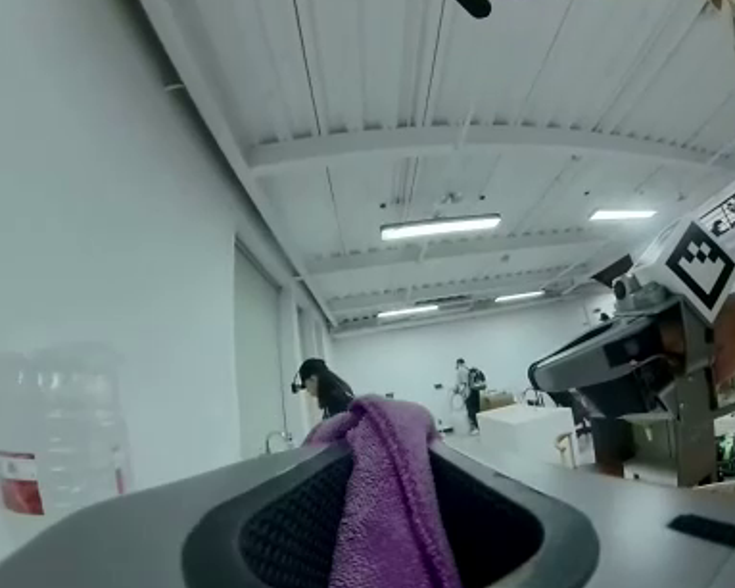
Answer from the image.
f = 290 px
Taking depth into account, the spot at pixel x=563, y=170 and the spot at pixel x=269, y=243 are 2.83 meters apart.
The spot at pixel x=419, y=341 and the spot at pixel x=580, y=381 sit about 4.11 meters from each other.
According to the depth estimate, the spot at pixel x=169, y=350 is 1.07 meters from the camera.
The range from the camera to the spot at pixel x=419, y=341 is 4.18 meters.
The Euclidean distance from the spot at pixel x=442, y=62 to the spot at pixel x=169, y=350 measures 2.02 meters.
